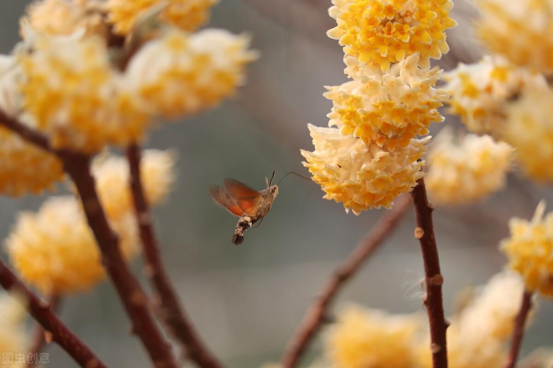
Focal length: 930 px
> how far away is the hummingbird hawk-moth near column 246, row 202 from the brown branch near column 340, row 281
(in inches)
approximately 3.5 inches
> Is the hummingbird hawk-moth near column 246, row 202 more than 8.1 inches from where the picture was taken?
yes
> I'd like the distance from the camera to point column 363, row 18. (in inches)
approximately 12.8 inches
> If I'm looking through this camera, how far away is the brown branch near column 340, row 281, in inches?
approximately 19.4 inches
> Judging from the image, how far is point column 390, row 76 from point column 551, row 291, in inches?
approximately 4.3 inches
> Which one is more in the foreground, point column 551, row 291 or point column 474, row 188?
point column 551, row 291
> what depth is point column 390, row 76 at
(in inches)
approximately 12.8 inches
